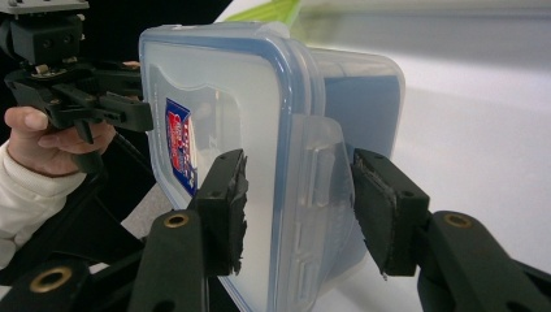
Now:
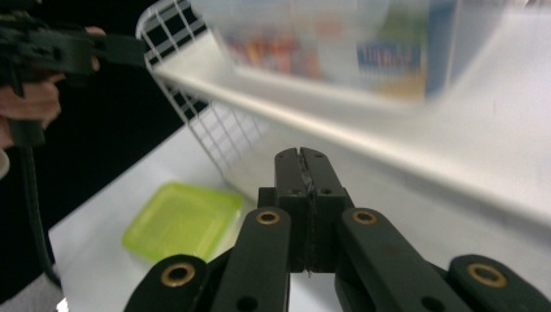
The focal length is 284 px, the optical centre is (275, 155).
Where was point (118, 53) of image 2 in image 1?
moved
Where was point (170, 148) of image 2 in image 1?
[225, 17]
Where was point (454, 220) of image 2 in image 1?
out of view
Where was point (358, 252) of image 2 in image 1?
on the gripper
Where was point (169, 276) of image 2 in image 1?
on the gripper
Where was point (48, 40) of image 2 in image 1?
moved
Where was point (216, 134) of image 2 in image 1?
out of view
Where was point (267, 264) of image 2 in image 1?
on the gripper
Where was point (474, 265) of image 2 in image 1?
on the gripper
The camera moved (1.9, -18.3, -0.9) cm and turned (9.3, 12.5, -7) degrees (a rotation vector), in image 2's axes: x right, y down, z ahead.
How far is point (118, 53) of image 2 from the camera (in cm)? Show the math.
In image 1: it moved, so can't triangulate
Depth by eye ≈ 25.7 cm
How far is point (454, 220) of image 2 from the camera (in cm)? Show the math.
In image 1: out of view, so can't triangulate
Depth by eye ≈ 28.4 cm
